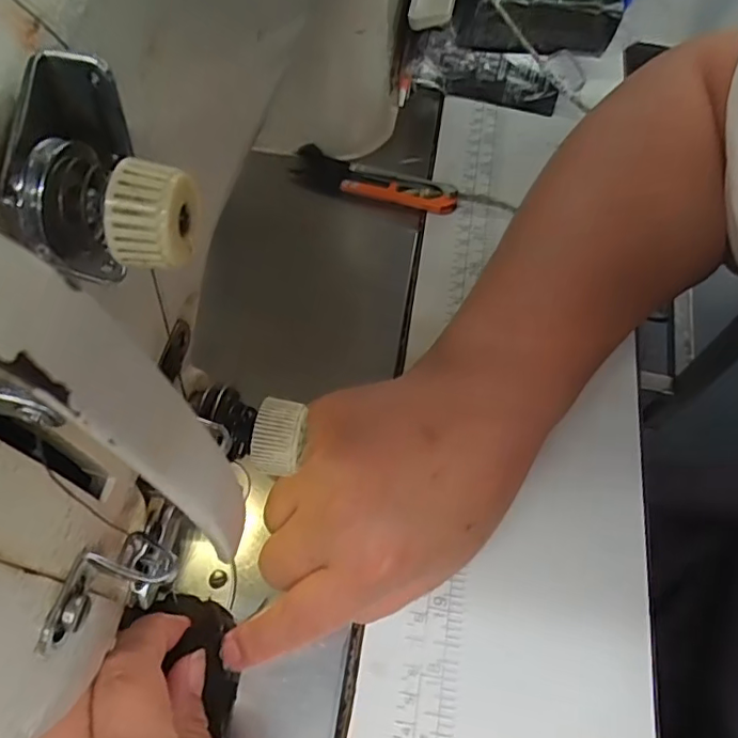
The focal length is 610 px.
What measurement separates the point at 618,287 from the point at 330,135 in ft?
0.645

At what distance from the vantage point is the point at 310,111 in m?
0.342

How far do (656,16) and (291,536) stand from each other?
93.6 centimetres

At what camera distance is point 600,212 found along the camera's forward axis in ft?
0.880

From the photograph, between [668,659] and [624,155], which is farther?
[668,659]

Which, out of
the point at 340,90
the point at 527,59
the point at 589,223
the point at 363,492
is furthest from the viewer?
the point at 527,59

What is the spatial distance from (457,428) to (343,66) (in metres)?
0.215

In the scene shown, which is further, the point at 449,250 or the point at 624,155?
the point at 449,250

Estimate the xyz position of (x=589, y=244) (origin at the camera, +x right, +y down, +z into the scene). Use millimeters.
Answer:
(96, -54, 263)

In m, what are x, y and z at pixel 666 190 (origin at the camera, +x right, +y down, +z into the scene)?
(0.132, -0.079, 0.268)

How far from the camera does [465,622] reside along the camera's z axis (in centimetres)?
25.4

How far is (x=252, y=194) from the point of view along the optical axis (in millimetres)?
374

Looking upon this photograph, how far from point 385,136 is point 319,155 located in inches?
1.87

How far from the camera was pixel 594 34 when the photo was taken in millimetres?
360

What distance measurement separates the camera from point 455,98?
0.396 m

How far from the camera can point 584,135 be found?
301 millimetres

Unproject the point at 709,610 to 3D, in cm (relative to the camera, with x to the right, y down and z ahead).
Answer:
(20.8, 14.7, 37.3)

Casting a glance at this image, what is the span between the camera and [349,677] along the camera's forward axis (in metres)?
0.248

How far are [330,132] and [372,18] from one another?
7.2cm

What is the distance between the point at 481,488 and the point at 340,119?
0.784 feet

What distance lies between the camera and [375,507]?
21.2cm

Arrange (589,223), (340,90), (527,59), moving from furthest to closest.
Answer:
(527,59) → (340,90) → (589,223)

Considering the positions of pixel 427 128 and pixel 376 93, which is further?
pixel 427 128
